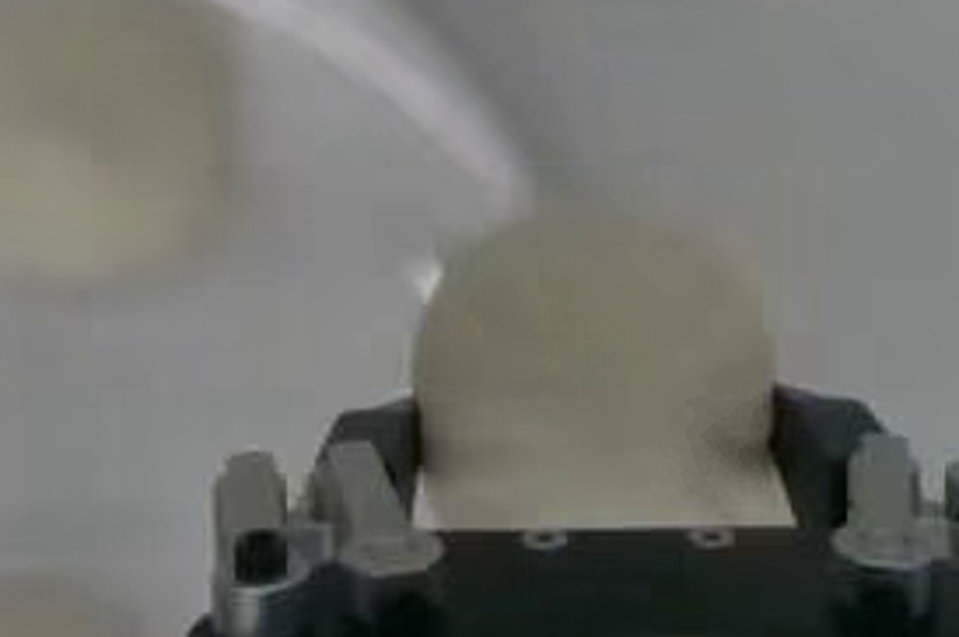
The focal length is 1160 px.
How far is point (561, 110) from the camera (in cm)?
37.2
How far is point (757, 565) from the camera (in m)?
0.156
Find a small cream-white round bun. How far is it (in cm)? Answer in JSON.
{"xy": [589, 344], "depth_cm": 22.9}
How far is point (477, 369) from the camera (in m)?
0.227
